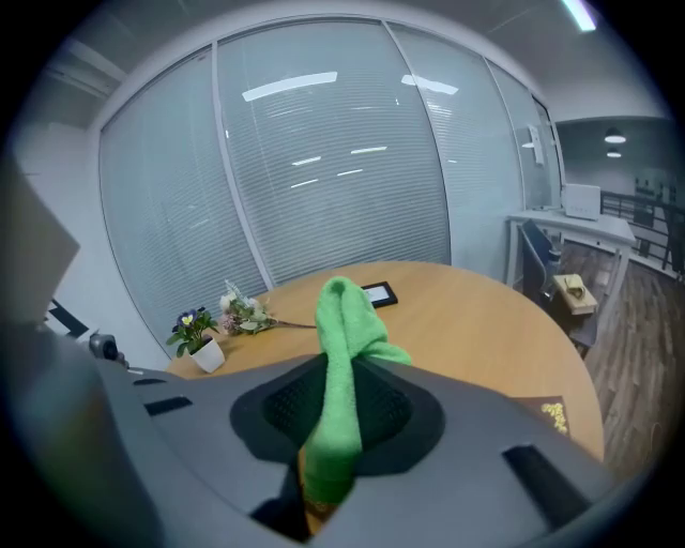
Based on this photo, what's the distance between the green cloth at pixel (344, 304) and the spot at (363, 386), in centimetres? ~5.6 centimetres
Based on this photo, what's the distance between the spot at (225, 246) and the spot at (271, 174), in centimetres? ~40.1 centimetres
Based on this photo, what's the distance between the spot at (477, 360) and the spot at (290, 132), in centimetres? ~98.2 centimetres
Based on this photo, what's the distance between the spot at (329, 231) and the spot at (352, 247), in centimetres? ~14.3 centimetres
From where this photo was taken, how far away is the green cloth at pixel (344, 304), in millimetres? Somewhere near 116 millimetres.
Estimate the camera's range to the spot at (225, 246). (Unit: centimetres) The depth is 66.7 centimetres.
